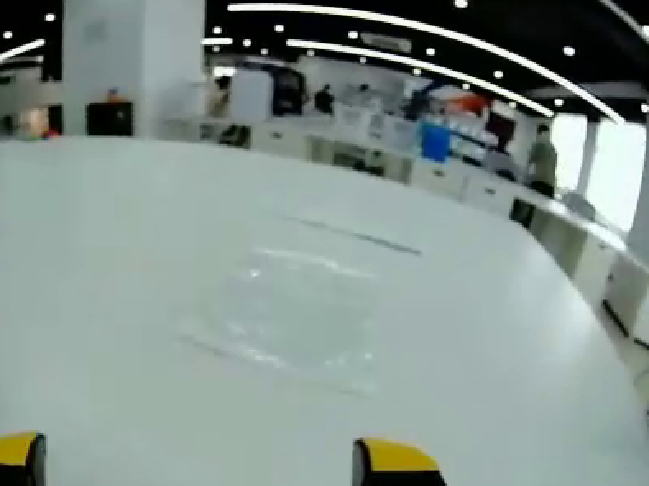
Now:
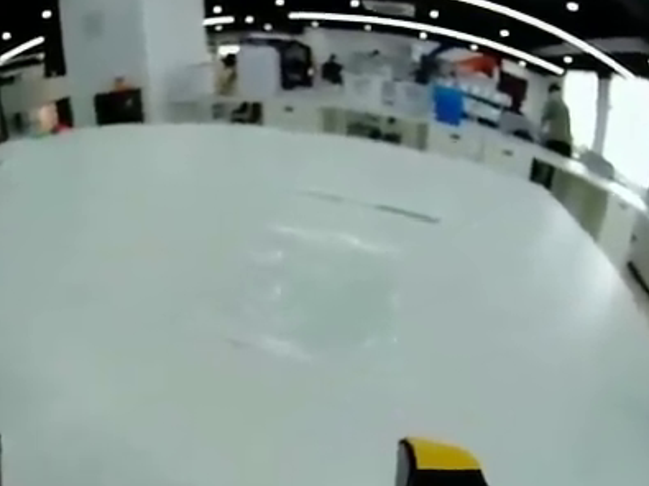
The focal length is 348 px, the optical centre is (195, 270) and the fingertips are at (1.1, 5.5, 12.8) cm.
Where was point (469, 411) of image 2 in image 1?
[436, 428]
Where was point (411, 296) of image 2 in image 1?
[388, 320]
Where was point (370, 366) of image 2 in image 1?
[345, 383]
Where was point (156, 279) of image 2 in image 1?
[143, 288]
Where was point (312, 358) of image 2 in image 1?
[290, 374]
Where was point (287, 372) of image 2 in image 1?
[265, 383]
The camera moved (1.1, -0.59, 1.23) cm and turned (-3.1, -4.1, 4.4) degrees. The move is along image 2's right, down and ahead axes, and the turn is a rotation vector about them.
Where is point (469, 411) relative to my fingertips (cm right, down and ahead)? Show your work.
In image 1: (436, 428)
Lens distortion: too large to triangulate
Depth by eye ≈ 17.5 cm
Right of the camera ≈ 19.5 cm
Down from the camera ≈ 10.0 cm
From the fingertips = (right, down, depth) - fingertips = (19.5, 10.0, 17.5) - (1.1, 5.5, 12.8) = (18.4, 4.5, 4.7) cm
Is that point where the fingertips would close? no
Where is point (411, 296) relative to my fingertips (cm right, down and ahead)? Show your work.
In image 1: (388, 320)
Lens distortion: too large to triangulate
Depth by eye ≈ 29.1 cm
Right of the camera ≈ 21.0 cm
Down from the camera ≈ 2.5 cm
From the fingertips = (right, down, depth) - fingertips = (21.0, 2.5, 29.1) - (1.1, 5.5, 12.8) = (19.9, -3.0, 16.3) cm
Is that point where the fingertips would close? no
